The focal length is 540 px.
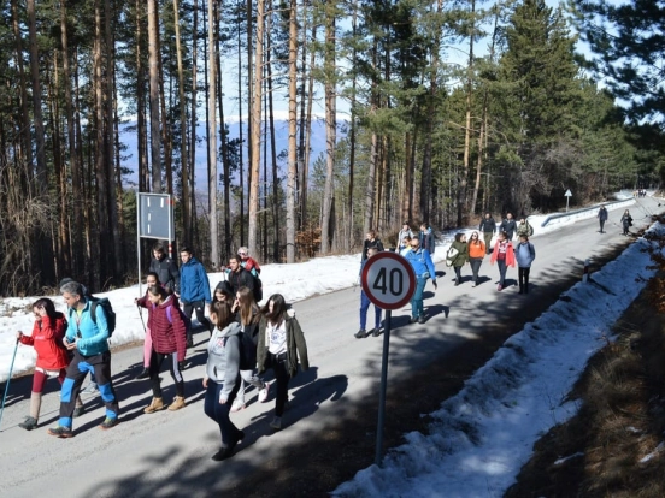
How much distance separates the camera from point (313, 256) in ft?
83.1

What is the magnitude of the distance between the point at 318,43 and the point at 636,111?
1069 cm

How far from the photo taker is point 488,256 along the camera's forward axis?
22926mm

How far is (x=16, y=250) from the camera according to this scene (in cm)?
1464

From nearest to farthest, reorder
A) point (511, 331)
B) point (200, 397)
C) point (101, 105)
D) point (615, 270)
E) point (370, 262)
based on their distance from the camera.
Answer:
point (370, 262) < point (200, 397) < point (511, 331) < point (615, 270) < point (101, 105)

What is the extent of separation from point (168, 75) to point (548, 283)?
25.3m

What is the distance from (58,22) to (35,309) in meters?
23.0

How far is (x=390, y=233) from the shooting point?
28.4 meters

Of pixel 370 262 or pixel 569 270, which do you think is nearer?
pixel 370 262

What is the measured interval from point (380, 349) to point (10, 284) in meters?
10.7

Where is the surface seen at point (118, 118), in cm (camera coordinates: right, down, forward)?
(-1329, -812, 3249)

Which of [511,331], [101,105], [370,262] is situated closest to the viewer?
[370,262]

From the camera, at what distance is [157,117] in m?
17.8

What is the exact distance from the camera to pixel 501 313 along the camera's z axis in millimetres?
13244

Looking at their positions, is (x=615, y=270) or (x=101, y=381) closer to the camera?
(x=101, y=381)

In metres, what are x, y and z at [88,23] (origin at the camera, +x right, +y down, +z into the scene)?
(-11.36, -10.53, 24.25)

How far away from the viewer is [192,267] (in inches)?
403

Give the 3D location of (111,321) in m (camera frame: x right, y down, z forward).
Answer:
(-2.84, 0.94, 6.71)

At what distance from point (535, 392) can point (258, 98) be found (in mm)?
14385

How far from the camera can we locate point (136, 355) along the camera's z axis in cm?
999

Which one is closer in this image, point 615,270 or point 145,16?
point 615,270

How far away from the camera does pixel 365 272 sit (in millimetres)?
5642

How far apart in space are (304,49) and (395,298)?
77.8 feet
